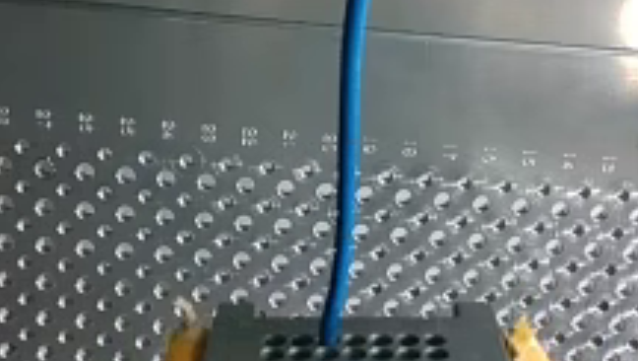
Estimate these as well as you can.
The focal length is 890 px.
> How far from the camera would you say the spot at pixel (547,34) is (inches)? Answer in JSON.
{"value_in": 16.8}
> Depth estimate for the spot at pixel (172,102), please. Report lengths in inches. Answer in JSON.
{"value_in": 17.2}
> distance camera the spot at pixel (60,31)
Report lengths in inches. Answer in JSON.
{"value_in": 16.9}
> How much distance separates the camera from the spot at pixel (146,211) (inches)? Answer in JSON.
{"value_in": 17.7}
